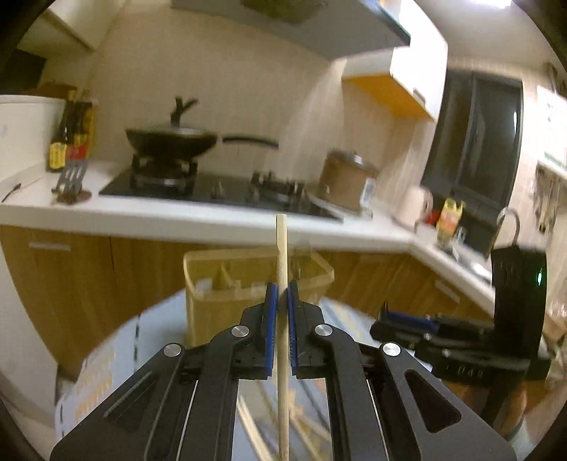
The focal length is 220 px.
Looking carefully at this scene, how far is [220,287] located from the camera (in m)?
0.268

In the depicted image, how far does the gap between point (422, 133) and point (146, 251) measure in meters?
1.603

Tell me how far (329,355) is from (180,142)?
1.943 feet

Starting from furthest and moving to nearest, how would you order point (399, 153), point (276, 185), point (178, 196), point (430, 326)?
point (399, 153) → point (276, 185) → point (178, 196) → point (430, 326)

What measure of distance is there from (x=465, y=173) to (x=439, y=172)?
0.233 m

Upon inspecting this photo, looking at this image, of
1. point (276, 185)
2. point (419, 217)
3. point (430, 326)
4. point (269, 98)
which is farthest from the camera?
point (419, 217)

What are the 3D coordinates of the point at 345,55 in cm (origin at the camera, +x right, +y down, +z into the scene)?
(30.6, -89.0, 77.4)

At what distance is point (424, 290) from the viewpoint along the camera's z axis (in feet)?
2.511

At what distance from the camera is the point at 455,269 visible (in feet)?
2.115

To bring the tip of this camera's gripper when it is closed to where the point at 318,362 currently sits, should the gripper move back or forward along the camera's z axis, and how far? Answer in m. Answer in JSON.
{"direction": "back", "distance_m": 0.062}

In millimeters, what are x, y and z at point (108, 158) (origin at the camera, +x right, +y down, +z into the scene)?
(-753, -329, 667)

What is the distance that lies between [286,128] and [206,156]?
16.16 inches

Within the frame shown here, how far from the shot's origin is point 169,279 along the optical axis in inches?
17.58

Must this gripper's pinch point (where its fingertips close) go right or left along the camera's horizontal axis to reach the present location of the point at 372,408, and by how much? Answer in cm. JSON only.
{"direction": "right", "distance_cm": 2.5}

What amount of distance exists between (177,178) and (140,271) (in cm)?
30.6

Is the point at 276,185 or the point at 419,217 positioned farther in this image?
the point at 419,217

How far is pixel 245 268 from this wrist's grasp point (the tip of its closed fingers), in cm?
16.3

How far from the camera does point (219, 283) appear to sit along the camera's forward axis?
26.9cm

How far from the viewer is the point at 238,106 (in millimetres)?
837

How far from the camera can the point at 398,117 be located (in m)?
1.193

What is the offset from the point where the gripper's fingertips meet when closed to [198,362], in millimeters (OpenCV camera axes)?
(-29, 10, -68)

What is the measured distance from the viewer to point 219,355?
0.065 m

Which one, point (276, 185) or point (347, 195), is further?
point (347, 195)

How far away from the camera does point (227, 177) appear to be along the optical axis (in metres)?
0.827

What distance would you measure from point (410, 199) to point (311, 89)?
777mm

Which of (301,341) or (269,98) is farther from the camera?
(269,98)

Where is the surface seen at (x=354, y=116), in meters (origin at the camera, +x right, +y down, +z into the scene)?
(0.418, -0.694, 1.101)
